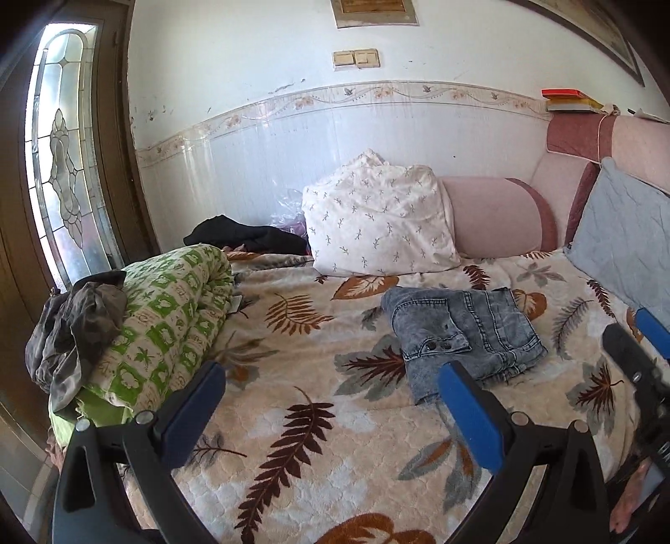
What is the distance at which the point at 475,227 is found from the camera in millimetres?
644

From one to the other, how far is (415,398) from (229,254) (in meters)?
0.602

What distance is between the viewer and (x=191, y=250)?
17.74 inches

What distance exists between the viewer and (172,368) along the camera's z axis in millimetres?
293

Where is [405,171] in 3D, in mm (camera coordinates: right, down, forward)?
(210, -320, 643)

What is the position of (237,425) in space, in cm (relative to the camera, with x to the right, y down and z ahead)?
(-12.3, 18.2, 28.8)

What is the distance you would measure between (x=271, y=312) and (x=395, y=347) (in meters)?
0.267

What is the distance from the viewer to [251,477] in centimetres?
22.1

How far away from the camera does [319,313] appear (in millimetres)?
510

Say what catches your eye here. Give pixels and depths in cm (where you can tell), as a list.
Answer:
- grey-blue denim pants (465, 335): 32.8 cm
- rolled green-and-white quilt (163, 318): 30.0 cm
- white pillow (377, 222): 59.6 cm
- leaf-patterned bedspread (293, 419): 29.4 cm
- pink bolster (494, 222): 63.5 cm
- grey cushion (620, 234)

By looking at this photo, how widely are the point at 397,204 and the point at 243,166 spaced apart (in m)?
0.666

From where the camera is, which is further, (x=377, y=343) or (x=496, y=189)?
(x=496, y=189)

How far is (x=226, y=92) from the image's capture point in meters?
0.763

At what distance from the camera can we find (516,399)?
10.15 inches

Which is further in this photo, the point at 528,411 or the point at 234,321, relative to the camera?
the point at 234,321

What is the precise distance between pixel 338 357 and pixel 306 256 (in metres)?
0.374

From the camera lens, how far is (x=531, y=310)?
410 mm

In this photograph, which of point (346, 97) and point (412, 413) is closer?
point (412, 413)
